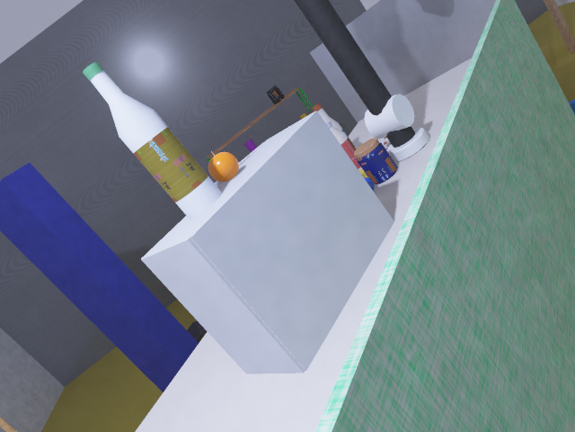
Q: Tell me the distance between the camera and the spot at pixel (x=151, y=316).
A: around 2376 millimetres
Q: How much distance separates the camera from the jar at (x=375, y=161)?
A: around 1292 millimetres
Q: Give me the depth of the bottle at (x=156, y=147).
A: around 830 millimetres
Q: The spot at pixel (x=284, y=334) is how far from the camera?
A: around 805 millimetres
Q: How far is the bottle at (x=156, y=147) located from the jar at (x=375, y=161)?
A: around 650 millimetres
